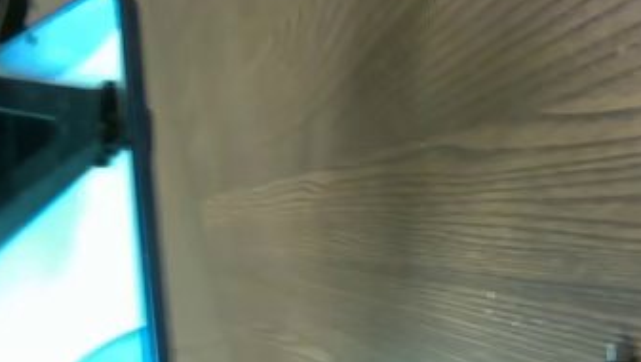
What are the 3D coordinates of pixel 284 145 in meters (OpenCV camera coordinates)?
(-0.032, -0.030, 0.548)

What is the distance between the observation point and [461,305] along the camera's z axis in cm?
33.7

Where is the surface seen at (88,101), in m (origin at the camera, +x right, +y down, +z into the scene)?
(-0.060, -0.020, 0.160)

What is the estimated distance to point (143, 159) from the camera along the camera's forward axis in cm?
16.0

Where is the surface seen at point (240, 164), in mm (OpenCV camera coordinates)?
(-90, -17, 690)

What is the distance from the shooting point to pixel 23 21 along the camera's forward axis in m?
0.237

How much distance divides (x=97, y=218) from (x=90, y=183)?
0.012 m

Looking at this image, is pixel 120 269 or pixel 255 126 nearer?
pixel 120 269

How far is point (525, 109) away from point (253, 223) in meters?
0.453

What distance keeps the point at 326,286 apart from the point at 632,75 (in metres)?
0.340

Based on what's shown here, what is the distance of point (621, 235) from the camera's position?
23.3 cm

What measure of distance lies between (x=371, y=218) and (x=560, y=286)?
0.554 feet

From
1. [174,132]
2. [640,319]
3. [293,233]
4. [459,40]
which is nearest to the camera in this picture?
[640,319]

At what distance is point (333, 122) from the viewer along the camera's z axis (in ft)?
1.466

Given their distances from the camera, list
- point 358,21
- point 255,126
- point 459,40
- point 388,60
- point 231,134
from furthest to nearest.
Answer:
point 231,134 > point 255,126 > point 358,21 > point 388,60 > point 459,40

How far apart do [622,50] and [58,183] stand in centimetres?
18.9

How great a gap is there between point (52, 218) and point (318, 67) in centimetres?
30.9

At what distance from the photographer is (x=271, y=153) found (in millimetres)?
586

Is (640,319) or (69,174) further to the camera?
(640,319)

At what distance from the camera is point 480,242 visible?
31.4 cm

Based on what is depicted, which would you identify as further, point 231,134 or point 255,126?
point 231,134

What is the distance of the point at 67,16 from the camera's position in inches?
6.98

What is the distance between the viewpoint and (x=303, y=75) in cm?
48.3
